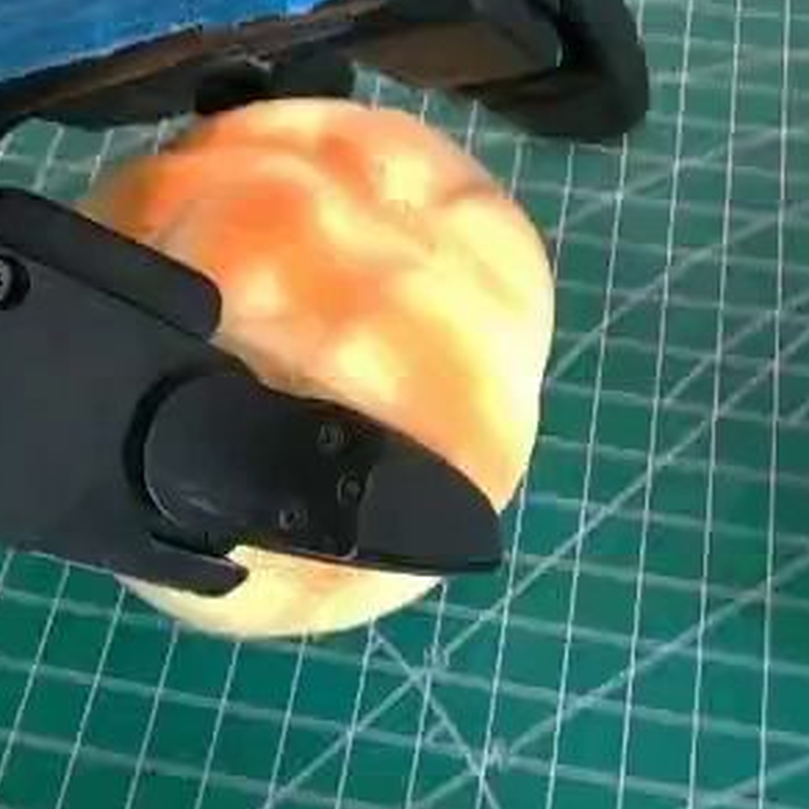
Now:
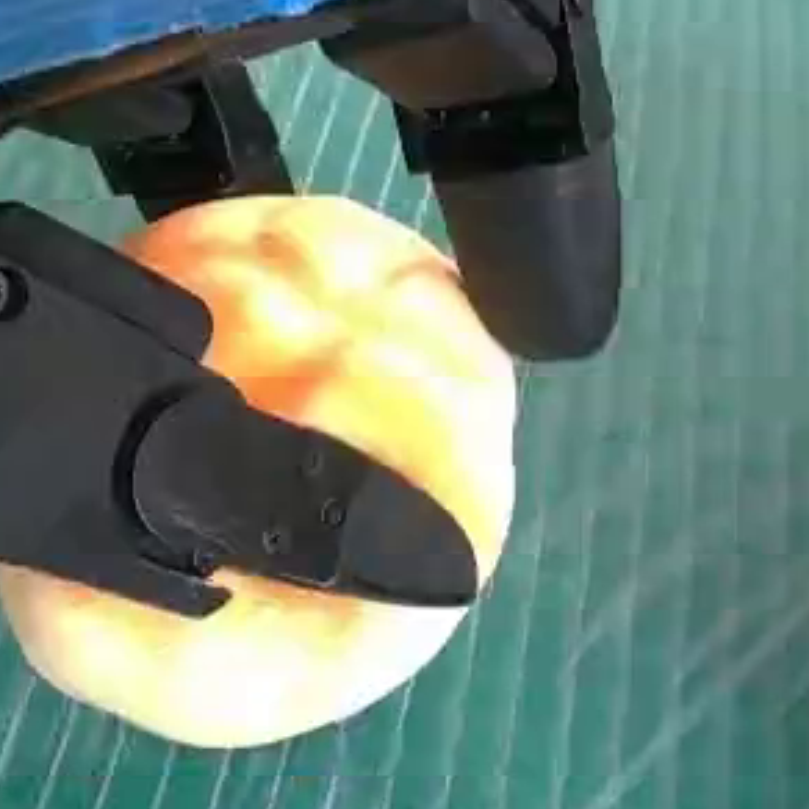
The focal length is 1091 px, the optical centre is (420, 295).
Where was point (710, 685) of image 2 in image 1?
[736, 399]
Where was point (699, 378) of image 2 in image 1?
[729, 67]
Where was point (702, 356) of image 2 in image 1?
[733, 43]
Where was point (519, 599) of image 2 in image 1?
hidden
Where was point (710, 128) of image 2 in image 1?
out of view
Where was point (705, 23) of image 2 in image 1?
out of view
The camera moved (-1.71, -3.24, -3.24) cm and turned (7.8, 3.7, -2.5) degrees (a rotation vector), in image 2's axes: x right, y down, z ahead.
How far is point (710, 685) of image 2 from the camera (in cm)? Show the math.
Same point in image 1: (736, 399)
Lens distortion: small
Without the rotation = (736, 399) rotated by (-7.8, -3.7, 2.5) degrees = (659, 561)
Parallax in y = 561 - 685 = -124 px
Pixels from centre = 561 - 295 = 266 px
Depth = (focal length · move down - pixels from centre · move ahead) / parallax = (1091 · (-3.24) - 266 · (-3.24)) / (-124) = (-3534.84 - (-861.84)) / (-124) = -2673 / (-124) = 21.6 cm
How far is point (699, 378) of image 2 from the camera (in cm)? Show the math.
Same point in image 1: (729, 67)
Lens distortion: small
Without the rotation = (729, 67) rotated by (-7.8, -3.7, 2.5) degrees = (655, 233)
Parallax in y = 233 - 378 = -145 px
Pixels from centre = 233 - 295 = -62 px
Depth = (focal length · move down - pixels from centre · move ahead) / parallax = (1091 · (-3.24) - (-62) · (-3.24)) / (-145) = (-3534.84 - 200.88) / (-145) = -3735.72 / (-145) = 25.8 cm
